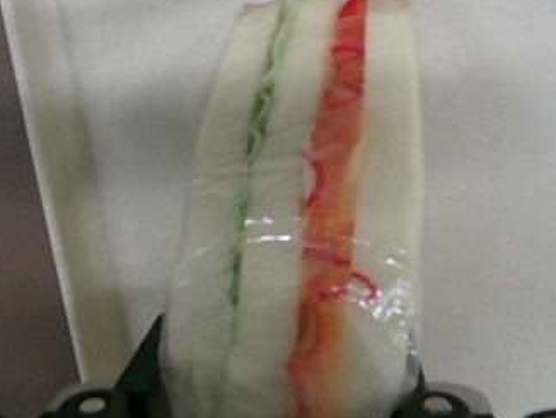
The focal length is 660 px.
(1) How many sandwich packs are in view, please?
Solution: Just one.
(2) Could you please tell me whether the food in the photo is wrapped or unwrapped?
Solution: It is wrapped in clear plastic.
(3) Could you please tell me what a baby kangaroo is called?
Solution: A baby kangaroo is called a joey.
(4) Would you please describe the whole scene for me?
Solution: A sandwich with white bread and layers of green and orange-red filling, in shiny clear wrapping, is seen close up against a pale, off-white surface. Dark gripper parts show at the bottom left and bottom right, and a strip of brownish surface runs along the left edge.
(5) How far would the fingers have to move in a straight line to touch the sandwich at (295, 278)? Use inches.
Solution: 2.0 in
